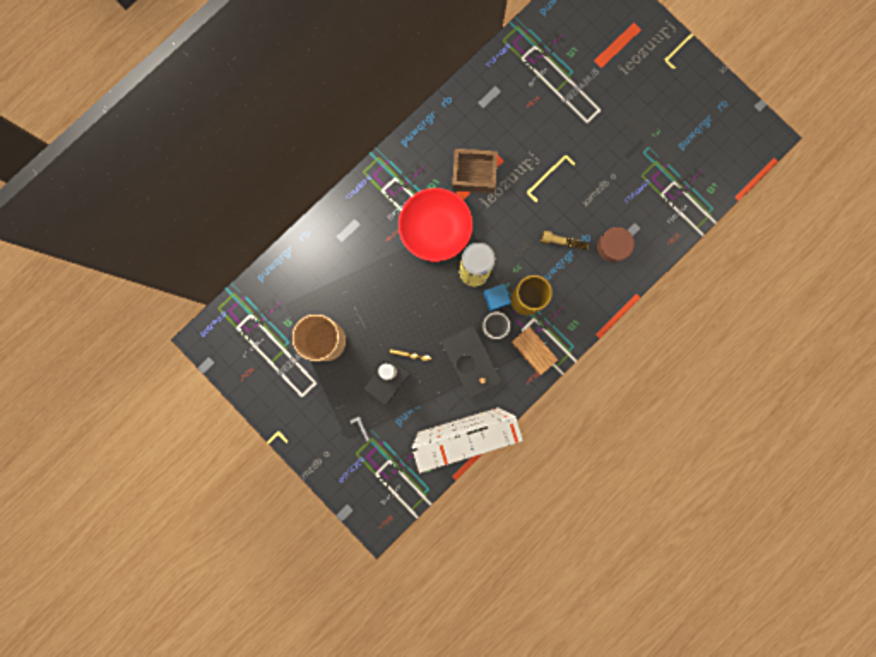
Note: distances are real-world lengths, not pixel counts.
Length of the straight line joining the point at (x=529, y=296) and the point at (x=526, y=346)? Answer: 94 mm.
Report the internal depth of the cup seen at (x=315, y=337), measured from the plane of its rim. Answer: 93 mm.
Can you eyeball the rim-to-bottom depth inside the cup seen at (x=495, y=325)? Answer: 57 mm.
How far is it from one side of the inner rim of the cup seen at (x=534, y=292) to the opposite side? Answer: 53 mm.
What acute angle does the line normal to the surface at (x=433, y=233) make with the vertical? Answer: 0 degrees.
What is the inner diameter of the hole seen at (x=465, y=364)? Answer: 33 mm.
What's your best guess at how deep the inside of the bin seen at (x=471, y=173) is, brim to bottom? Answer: 31 mm.
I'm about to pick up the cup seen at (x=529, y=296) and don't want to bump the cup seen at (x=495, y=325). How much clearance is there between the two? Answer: 28 mm.
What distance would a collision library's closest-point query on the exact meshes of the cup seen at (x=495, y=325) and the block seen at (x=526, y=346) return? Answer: 19 mm.
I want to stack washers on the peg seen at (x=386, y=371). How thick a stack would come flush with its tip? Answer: 69 mm.
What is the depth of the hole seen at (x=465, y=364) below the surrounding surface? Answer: 10 mm.
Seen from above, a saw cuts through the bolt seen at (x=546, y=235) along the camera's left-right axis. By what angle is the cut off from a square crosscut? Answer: 75 degrees.
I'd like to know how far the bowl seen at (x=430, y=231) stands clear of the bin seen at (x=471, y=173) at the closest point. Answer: 12 mm.
